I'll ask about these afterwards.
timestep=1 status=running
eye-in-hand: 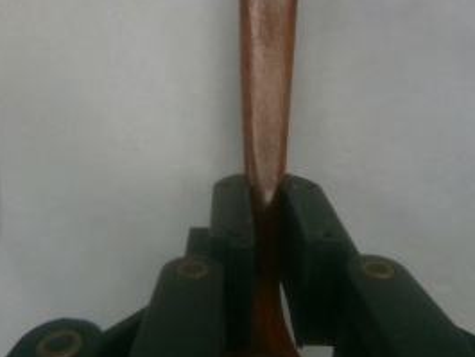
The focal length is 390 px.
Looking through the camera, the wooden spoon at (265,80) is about 8.8cm away.
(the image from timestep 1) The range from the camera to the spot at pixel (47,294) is 11.9cm.
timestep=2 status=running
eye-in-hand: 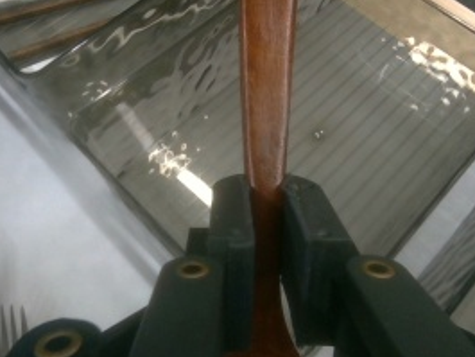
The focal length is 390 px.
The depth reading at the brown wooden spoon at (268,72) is 8.7cm.
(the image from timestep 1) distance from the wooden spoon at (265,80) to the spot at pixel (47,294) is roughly 9.3cm
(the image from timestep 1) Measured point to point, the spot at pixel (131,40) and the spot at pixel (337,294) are 9.5cm apart.
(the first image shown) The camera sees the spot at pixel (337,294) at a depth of 7.2cm.
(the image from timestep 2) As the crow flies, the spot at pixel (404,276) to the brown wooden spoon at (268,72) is 5.0cm.
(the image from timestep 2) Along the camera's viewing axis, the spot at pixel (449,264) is 21.5cm out.
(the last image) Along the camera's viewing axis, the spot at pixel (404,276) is 6.7cm out.
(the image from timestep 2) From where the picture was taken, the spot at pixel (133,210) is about 24.9cm away.
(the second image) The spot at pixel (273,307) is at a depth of 9.0cm.
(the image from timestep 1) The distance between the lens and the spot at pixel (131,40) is 12.0cm.
